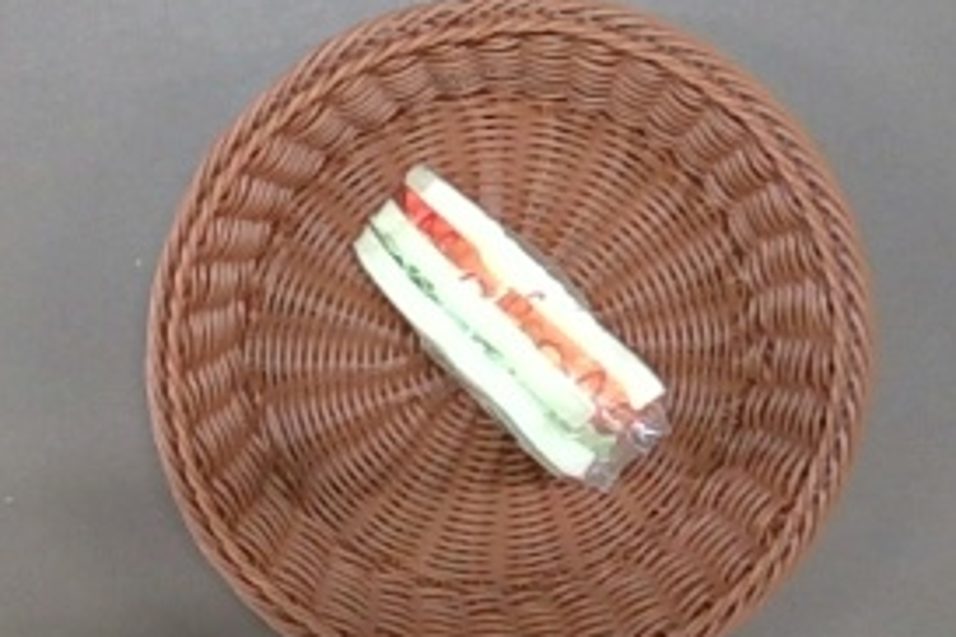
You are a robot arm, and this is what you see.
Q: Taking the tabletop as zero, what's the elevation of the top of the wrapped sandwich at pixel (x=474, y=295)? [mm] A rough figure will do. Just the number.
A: 126
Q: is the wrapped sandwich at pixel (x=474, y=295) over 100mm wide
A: no
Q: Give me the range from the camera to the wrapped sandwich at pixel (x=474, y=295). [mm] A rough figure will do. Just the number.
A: 518
